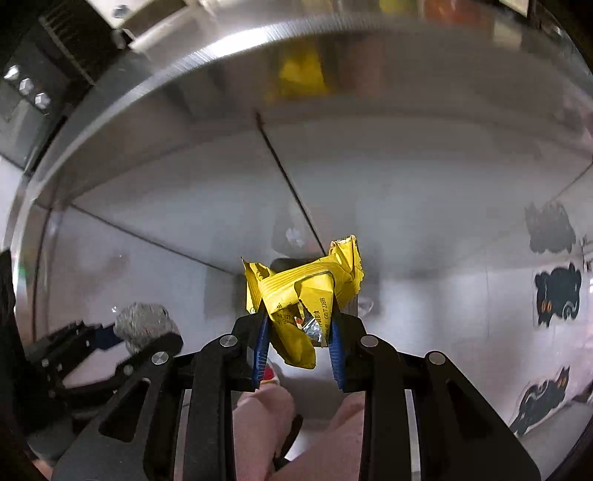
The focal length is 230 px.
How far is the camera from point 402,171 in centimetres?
18.6

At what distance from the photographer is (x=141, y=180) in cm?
20.6

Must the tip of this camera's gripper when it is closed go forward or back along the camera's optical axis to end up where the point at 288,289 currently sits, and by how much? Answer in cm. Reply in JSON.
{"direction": "back", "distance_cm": 2.8}

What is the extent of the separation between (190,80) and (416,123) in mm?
154

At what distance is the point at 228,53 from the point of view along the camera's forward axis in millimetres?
90

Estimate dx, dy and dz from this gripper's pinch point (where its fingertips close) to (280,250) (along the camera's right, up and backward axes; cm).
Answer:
(-3.3, 2.1, -34.7)

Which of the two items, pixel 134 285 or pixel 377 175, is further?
pixel 134 285

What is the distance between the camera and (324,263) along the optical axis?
4.46 inches

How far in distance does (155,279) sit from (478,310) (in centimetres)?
106.9

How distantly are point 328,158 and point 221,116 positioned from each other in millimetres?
91

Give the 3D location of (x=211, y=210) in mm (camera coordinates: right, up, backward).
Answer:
(-112, 43, -289)

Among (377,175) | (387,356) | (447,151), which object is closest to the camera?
(387,356)

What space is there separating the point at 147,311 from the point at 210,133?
137mm

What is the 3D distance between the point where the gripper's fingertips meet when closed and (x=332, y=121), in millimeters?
123

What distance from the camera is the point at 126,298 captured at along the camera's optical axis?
0.376 metres

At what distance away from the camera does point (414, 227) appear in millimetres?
315

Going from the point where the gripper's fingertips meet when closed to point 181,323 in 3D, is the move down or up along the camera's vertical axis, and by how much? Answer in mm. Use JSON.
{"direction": "down", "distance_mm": 185}

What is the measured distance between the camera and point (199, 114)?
132 mm

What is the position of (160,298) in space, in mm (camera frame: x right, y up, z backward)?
(-331, -135, -476)

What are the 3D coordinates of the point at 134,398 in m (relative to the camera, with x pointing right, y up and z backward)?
(-0.053, -0.051, -0.047)

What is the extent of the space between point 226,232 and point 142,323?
276 mm

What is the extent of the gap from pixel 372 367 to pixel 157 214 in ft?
1.127

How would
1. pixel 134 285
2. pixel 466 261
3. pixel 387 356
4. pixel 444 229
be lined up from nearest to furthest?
1. pixel 387 356
2. pixel 444 229
3. pixel 134 285
4. pixel 466 261

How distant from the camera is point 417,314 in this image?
0.709 m

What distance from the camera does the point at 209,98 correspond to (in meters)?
0.120

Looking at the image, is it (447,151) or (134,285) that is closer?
(447,151)

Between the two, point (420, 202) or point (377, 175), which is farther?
point (420, 202)
